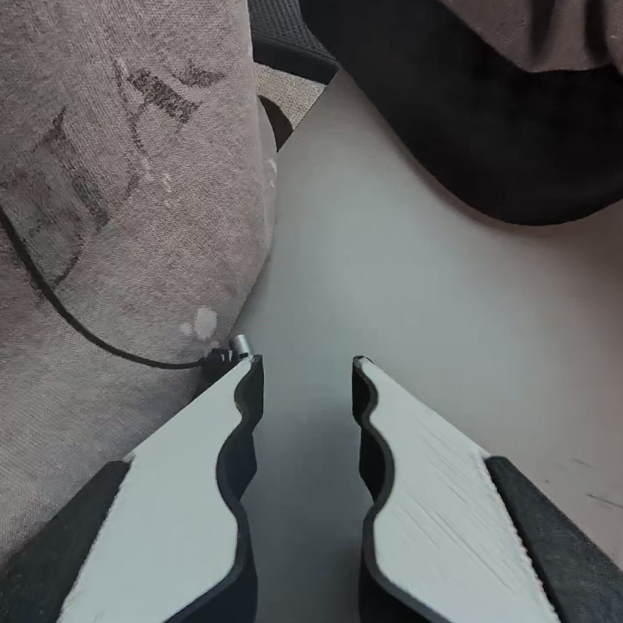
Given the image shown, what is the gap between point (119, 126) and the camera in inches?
4.80

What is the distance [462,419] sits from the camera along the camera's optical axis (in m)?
0.16

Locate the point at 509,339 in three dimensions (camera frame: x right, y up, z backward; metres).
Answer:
(0.072, -0.012, -0.174)

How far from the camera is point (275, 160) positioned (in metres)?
0.21

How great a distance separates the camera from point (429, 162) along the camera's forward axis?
0.20m

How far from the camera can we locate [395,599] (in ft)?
0.20

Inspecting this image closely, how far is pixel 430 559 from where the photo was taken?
6.7cm

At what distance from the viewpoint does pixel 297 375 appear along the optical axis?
6.62 inches

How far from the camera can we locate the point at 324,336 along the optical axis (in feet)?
0.57

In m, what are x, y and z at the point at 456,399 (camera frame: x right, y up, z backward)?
(0.051, -0.032, -0.163)

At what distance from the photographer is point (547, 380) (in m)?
0.17

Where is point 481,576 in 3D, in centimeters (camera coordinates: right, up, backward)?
(2.6, -4.0, -6.4)
